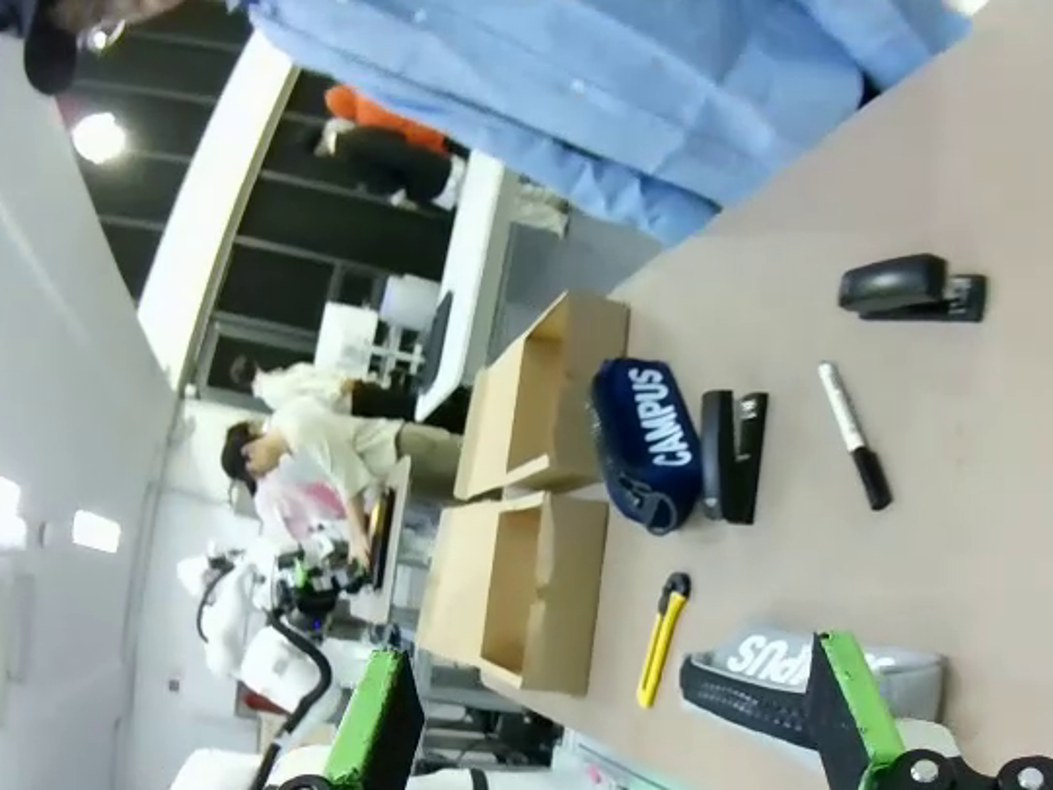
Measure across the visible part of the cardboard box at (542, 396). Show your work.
Actual size ~ 26.1 cm
Endpoints: (523, 484), (565, 294)
Size in pixels = sqrt((565 - 523)**2 + (484 - 294)**2) = 195 px
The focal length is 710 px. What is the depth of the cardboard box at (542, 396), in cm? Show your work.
Distance = focal length * actual size / size in pixels = 710 * 26.1 / 195 = 95.0 cm
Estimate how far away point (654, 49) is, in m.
0.577
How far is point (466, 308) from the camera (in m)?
2.016
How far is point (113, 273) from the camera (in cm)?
342.3
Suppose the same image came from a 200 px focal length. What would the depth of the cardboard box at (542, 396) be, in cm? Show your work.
Distance = focal length * actual size / size in pixels = 200 * 26.1 / 195 = 26.8 cm
